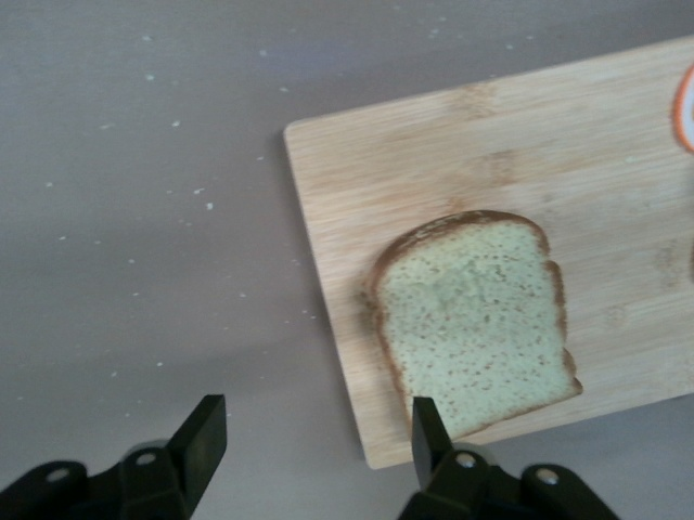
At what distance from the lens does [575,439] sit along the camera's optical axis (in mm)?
319

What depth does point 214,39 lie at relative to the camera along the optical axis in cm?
20.0

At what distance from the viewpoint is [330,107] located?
0.217m

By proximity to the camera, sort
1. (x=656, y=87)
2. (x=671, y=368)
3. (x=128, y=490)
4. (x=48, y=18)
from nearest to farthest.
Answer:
(x=128, y=490) → (x=48, y=18) → (x=656, y=87) → (x=671, y=368)

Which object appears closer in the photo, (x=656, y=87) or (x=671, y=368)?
(x=656, y=87)

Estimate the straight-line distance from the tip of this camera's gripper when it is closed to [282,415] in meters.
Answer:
0.133

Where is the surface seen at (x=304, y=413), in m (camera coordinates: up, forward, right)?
(-0.103, 0.285, -0.031)

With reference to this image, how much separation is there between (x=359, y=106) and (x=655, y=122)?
16.0 cm

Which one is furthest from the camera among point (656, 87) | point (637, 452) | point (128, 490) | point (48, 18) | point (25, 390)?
point (637, 452)

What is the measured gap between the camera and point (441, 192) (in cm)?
22.7

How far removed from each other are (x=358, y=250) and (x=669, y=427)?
293 mm

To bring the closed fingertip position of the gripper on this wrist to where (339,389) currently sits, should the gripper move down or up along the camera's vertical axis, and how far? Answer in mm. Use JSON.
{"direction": "down", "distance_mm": 26}

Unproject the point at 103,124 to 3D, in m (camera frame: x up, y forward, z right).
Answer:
(0.069, 0.209, -0.124)

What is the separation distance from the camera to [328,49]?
207 millimetres

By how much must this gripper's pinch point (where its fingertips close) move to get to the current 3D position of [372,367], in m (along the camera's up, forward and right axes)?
(-0.007, 0.099, 0.025)

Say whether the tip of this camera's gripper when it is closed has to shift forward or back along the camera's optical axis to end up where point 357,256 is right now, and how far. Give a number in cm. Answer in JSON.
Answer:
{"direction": "forward", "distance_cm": 7.1}

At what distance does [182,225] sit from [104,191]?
43 mm

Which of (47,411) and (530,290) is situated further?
(47,411)

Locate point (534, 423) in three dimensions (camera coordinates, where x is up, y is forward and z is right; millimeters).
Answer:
(-115, 297, 131)

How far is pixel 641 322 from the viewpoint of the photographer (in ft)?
0.896

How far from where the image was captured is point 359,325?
25.1cm

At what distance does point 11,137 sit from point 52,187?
29 mm

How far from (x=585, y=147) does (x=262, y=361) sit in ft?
0.741

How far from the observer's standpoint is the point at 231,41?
20.1 centimetres

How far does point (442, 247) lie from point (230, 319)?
0.435ft

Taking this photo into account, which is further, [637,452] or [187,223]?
[637,452]

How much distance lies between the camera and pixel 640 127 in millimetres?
224
